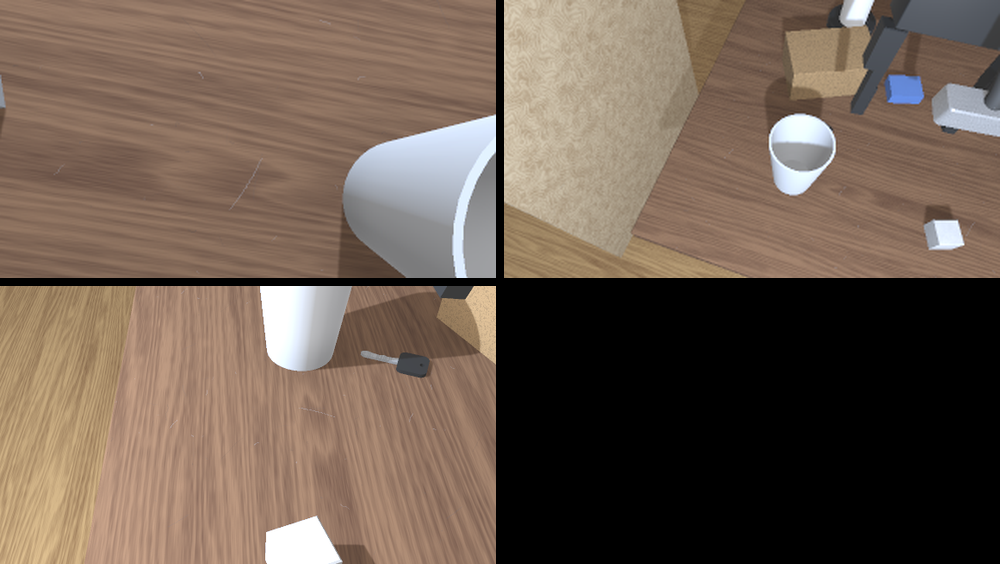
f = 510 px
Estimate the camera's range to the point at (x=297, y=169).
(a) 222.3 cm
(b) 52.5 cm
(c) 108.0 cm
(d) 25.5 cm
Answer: (d)
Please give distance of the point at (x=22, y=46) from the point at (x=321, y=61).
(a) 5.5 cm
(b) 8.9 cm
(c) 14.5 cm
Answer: (c)
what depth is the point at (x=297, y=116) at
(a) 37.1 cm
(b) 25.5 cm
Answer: (b)
